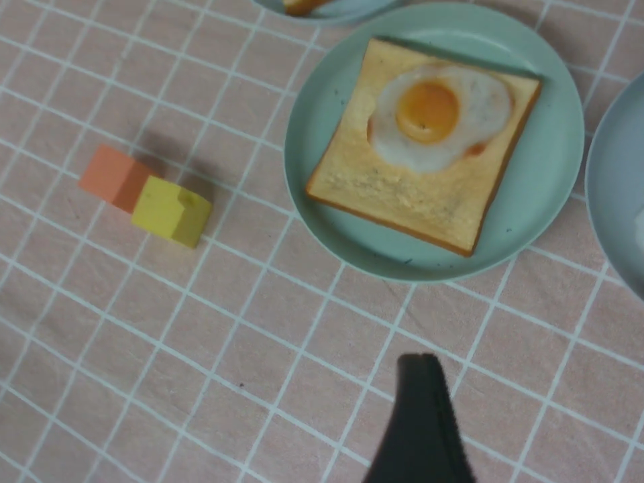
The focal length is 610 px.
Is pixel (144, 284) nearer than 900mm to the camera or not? yes
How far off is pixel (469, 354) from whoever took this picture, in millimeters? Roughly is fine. 364mm
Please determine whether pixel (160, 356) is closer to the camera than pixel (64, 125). yes
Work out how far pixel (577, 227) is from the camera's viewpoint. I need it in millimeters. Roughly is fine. 367mm
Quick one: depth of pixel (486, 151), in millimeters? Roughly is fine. 373mm
